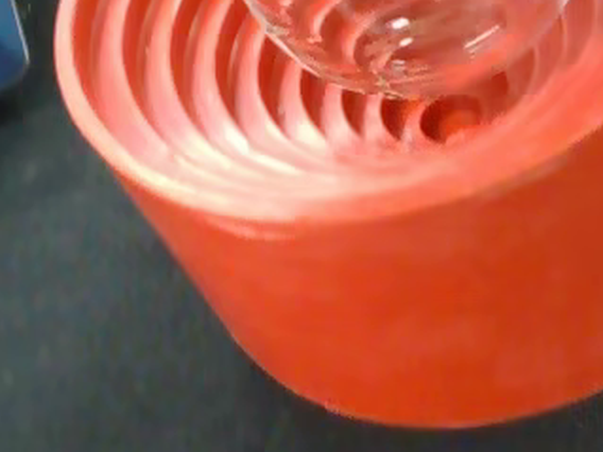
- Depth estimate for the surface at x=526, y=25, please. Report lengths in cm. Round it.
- 14 cm
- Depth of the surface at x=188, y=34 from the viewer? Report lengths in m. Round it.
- 0.17 m
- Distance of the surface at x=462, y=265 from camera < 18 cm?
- Yes
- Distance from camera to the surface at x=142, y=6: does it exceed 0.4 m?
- No
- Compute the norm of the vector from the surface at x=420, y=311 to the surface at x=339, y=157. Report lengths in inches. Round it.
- 1 in
